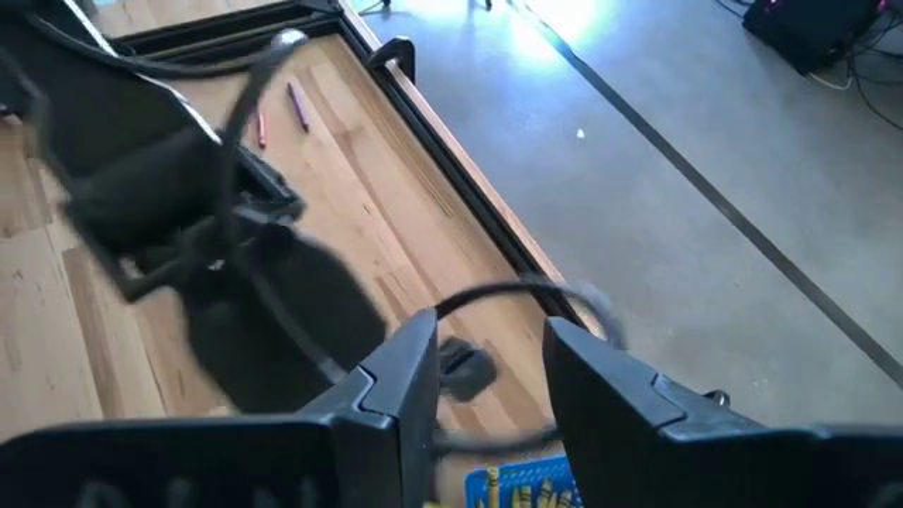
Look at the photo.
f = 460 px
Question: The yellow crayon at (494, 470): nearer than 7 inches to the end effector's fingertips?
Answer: no

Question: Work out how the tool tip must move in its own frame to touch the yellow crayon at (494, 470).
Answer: right: 0.7 inches, down: 9.1 inches, forward: 7.2 inches

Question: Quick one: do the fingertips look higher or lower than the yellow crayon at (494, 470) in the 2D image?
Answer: higher

